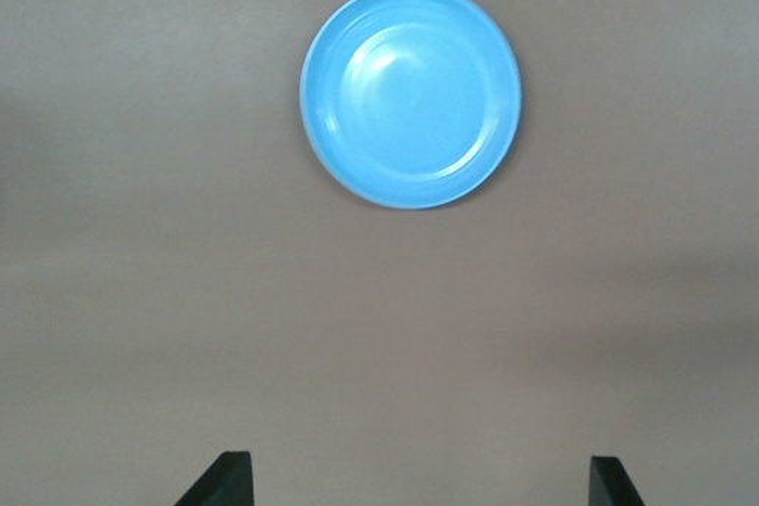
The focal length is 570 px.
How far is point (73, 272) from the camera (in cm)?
58.7
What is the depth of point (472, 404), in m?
0.615
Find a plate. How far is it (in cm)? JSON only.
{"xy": [409, 85], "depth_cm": 53.5}
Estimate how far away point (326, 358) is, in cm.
60.5
